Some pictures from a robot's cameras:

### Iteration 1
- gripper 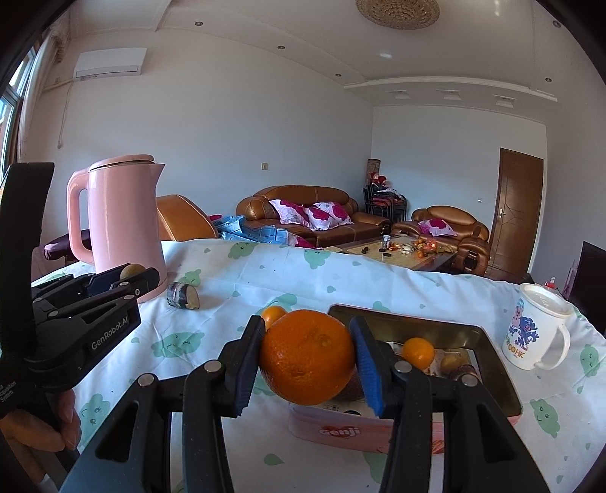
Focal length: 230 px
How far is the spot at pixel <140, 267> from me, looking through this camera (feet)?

0.5 feet

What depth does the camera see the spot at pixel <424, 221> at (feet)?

10.7 feet

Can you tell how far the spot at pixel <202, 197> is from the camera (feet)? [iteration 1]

7.8 feet


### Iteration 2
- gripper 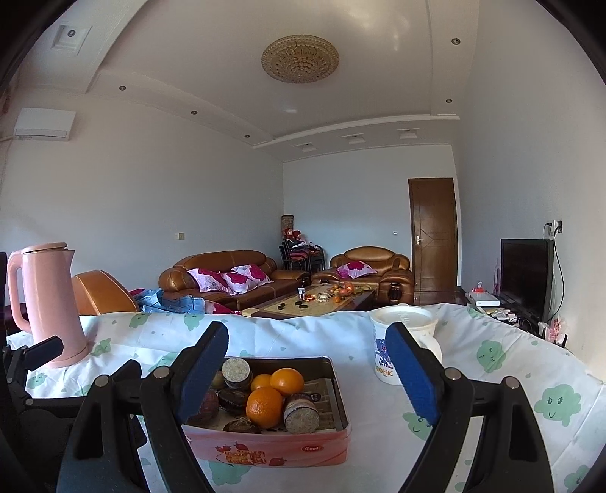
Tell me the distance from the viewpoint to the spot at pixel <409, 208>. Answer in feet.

13.0 feet

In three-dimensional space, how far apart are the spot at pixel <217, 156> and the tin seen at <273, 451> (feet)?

12.7 feet

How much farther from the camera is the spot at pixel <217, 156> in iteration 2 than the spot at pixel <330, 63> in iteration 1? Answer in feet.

2.4 feet

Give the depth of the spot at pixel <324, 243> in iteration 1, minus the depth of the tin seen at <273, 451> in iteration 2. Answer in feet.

7.5 feet

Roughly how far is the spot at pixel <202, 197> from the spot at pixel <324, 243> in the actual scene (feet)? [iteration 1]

4.8 feet

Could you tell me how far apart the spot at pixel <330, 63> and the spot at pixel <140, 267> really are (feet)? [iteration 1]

12.6 feet

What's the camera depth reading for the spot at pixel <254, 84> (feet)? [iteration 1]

7.6 feet

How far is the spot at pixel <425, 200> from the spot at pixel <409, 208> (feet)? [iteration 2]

1.2 feet

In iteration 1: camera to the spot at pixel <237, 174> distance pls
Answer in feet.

8.5 feet

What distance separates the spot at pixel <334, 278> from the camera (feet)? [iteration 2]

11.6 feet

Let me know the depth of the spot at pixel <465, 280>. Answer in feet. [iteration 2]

10.9 feet

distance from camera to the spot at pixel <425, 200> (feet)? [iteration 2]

12.6 feet

